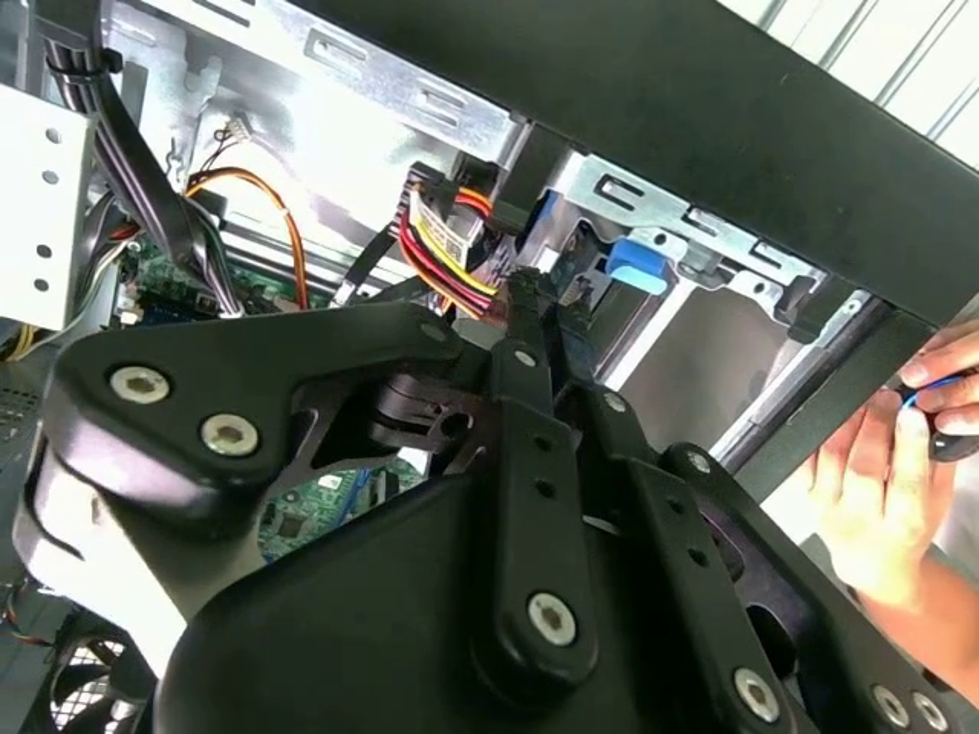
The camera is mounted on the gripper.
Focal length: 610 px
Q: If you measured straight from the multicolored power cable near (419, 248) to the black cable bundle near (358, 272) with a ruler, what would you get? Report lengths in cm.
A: about 10.8 centimeters
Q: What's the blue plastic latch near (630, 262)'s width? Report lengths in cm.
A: about 1.5 centimeters
